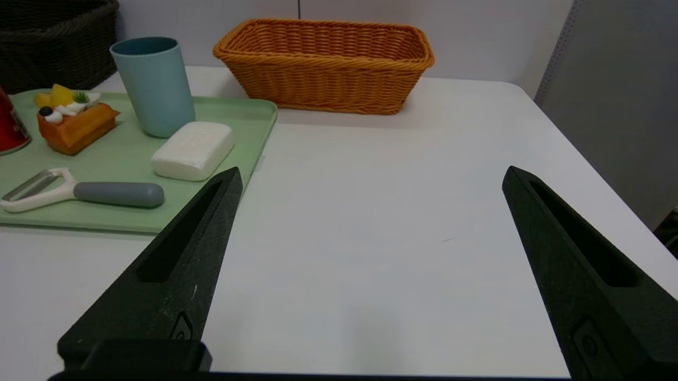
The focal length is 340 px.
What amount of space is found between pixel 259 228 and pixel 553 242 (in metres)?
0.262

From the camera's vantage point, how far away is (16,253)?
28.2cm

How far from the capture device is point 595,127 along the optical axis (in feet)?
2.387

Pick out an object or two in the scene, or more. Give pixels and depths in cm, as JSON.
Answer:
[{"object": "grey doorway", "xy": [609, 106], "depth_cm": 69.6}]

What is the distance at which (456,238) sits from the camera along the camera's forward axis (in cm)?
31.3

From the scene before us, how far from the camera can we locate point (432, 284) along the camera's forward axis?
0.274 metres

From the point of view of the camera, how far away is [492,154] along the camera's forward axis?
429mm

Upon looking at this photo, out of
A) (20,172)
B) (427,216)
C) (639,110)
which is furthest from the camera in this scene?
(639,110)

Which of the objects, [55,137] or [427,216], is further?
[55,137]

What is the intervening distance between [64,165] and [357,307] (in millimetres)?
357

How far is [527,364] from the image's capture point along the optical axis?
0.741ft

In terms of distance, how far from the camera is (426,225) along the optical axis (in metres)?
0.326

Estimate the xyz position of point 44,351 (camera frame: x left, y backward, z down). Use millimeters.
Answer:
(193, -222, 103)

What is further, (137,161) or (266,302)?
(137,161)

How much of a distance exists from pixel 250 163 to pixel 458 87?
39.9cm

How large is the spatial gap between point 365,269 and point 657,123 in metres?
0.771

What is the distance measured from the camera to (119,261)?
0.916 ft

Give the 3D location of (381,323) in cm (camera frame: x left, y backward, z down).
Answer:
(-2.9, -24.6, 9.4)
